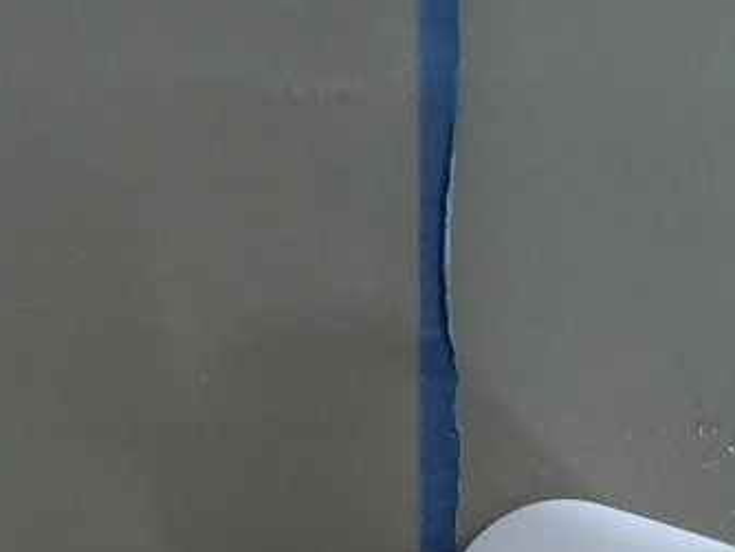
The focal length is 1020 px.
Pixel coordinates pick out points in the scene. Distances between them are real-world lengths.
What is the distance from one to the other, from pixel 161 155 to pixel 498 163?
77 millimetres

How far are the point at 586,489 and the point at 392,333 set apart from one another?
62 mm

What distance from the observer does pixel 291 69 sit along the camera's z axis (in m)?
0.230

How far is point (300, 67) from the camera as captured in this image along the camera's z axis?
23.1 cm

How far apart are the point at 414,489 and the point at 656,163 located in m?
0.097

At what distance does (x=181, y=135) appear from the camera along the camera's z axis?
0.226 m

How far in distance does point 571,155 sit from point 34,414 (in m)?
0.136

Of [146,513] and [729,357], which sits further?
[729,357]

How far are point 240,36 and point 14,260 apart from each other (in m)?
0.070

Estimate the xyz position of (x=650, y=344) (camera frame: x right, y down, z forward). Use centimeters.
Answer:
(6.8, 1.7, 24.9)

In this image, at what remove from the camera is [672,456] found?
25.2 centimetres

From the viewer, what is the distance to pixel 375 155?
235 mm

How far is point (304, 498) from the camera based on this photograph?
23.5 cm

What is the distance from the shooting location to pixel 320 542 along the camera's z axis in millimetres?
236

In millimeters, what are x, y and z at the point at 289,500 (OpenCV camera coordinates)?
(-18, 52, 234)

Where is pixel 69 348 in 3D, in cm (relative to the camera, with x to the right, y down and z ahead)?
(-6.6, 1.6, 22.3)

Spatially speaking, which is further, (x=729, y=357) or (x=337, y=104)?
(x=729, y=357)

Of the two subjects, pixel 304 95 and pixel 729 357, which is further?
pixel 729 357

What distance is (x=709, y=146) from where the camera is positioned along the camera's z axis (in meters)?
0.250

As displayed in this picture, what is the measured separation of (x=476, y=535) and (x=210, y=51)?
12.8 centimetres

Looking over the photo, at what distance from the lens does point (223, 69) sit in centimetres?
22.7
